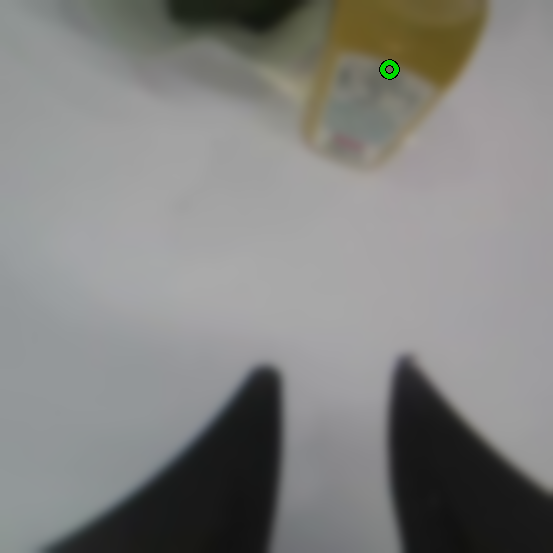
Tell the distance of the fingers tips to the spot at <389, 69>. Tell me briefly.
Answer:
Around 15.3 cm to the spot at <389, 69>.
